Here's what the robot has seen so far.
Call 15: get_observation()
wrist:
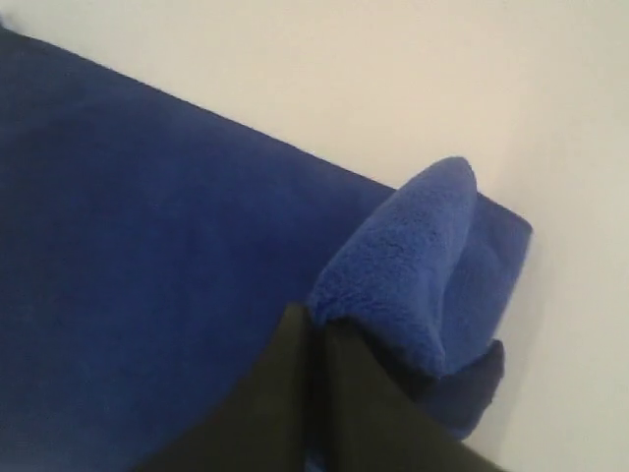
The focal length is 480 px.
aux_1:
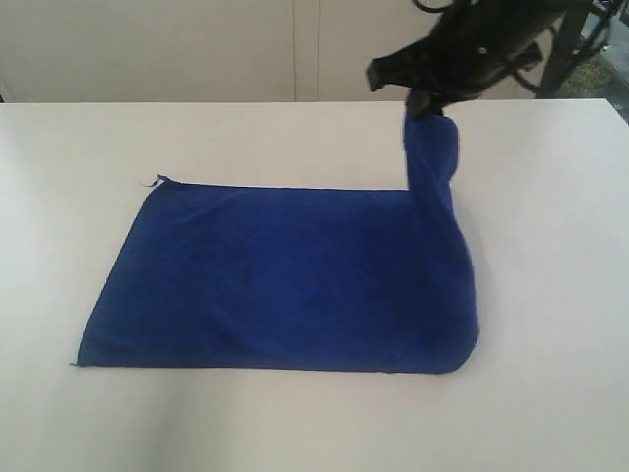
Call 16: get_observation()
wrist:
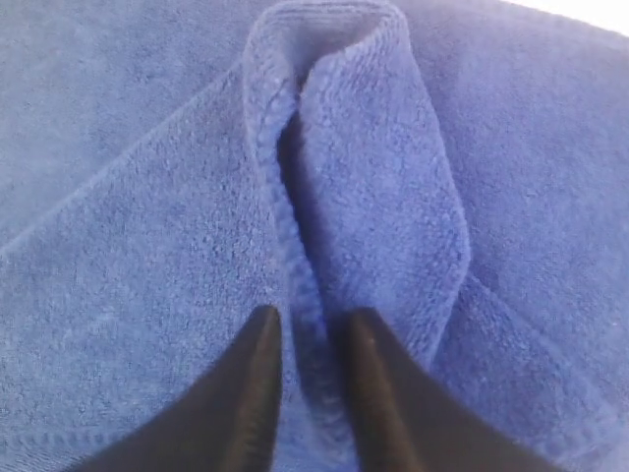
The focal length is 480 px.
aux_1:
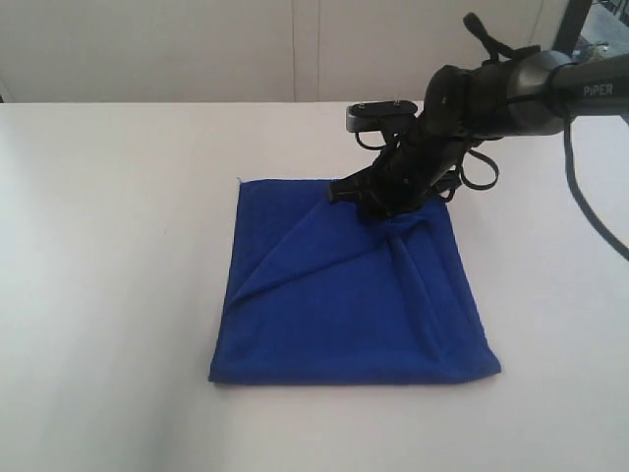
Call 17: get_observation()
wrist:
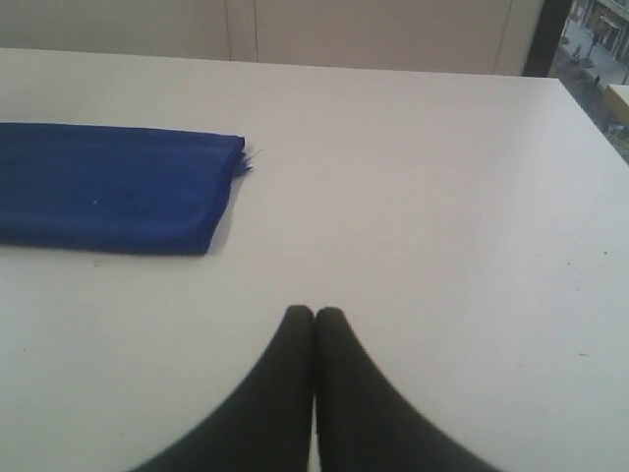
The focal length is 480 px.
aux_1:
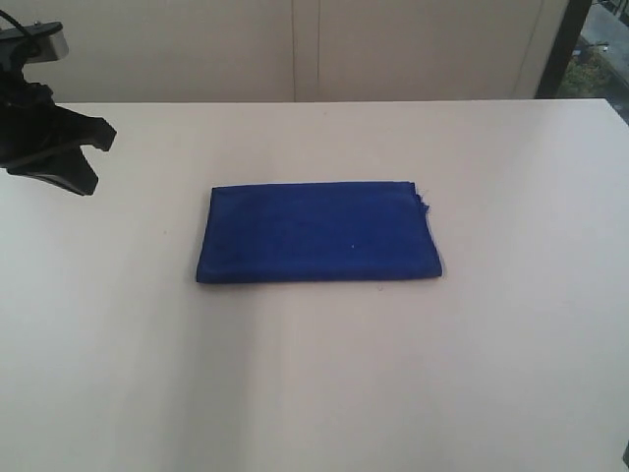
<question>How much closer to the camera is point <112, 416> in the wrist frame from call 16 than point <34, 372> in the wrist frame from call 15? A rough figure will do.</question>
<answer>15 cm</answer>
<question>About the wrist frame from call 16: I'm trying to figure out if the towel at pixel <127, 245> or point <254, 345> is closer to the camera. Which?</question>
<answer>point <254, 345></answer>
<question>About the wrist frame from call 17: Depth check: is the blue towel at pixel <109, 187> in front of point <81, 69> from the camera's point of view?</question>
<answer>yes</answer>
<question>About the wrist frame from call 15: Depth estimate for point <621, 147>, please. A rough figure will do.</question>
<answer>roughly 33 cm</answer>
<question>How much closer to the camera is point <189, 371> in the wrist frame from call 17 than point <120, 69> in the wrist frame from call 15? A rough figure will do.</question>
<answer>7 cm</answer>
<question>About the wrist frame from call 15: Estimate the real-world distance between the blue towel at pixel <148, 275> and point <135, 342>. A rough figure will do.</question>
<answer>roughly 4 cm</answer>
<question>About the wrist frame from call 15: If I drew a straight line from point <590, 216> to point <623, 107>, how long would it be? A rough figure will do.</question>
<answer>roughly 8 cm</answer>
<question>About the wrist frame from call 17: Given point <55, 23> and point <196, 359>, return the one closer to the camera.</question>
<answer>point <196, 359></answer>
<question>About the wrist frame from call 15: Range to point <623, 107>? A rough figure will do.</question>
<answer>roughly 33 cm</answer>
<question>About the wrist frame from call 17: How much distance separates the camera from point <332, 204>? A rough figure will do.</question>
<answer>roughly 43 cm</answer>
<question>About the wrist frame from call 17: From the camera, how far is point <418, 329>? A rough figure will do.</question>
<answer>roughly 32 cm</answer>
